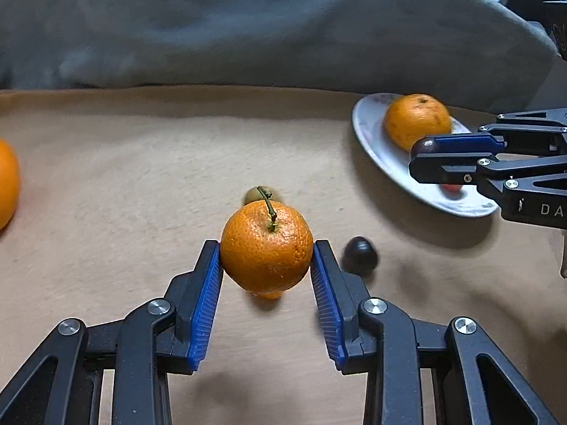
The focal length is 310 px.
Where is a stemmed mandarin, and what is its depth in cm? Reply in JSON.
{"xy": [267, 245], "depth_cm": 10.4}
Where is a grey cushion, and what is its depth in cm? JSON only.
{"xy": [223, 3], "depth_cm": 22.9}
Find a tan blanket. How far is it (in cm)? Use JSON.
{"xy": [98, 162], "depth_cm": 21.8}
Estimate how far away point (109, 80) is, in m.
0.252
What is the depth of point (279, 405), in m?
0.127
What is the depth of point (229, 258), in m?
0.109
